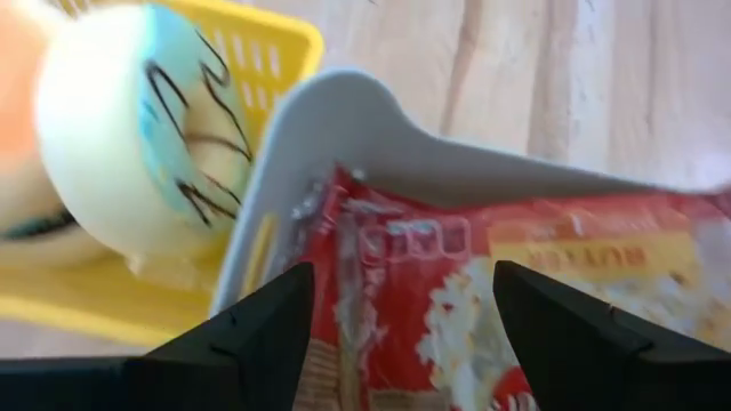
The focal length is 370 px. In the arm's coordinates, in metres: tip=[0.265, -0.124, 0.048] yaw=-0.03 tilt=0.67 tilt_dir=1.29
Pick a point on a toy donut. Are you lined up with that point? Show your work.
Toy donut: pixel (145, 152)
Where the gripper would land if it went straight down: (388, 280)
Gap right in the image ≈ -0.070 m
Gap up in the image ≈ 0.029 m
Image right, in the arm's axes = (cos(yaw), sin(yaw)) = (cos(-0.03), sin(-0.03)) = (1.000, -0.030)
Image up, in the arm's axes = (-sin(yaw), cos(yaw)) = (0.030, 1.000)
Move = gap right × image right + gap up × image up = -0.070 × (1.000, -0.030) + 0.029 × (0.030, 1.000) = (-0.069, 0.031) m
New position = tip + move = (0.265, -0.124) + (-0.069, 0.031) = (0.196, -0.093) m
Length of the move = √((-0.069)² + 0.031²) = 0.076 m
Lined up (within 0.02 m)? 0.076 ≥ 0.02, so no
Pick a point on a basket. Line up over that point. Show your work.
Basket: pixel (278, 63)
Where the gripper would land if it went straight down: (388, 280)
Gap right in the image ≈ -0.041 m
Gap up in the image ≈ 0.078 m
Image right, in the arm's axes = (cos(yaw), sin(yaw)) = (cos(-0.03), sin(-0.03)) = (1.000, -0.030)
Image up, in the arm's axes = (-sin(yaw), cos(yaw)) = (0.030, 1.000)
Move = gap right × image right + gap up × image up = -0.041 × (1.000, -0.030) + 0.078 × (0.030, 1.000) = (-0.039, 0.079) m
New position = tip + move = (0.265, -0.124) + (-0.039, 0.079) = (0.226, -0.045) m
Length of the move = √((-0.039)² + 0.079²) = 0.088 m
Lined up before the move (within 0.02 m)? 0.088 ≥ 0.02, so no
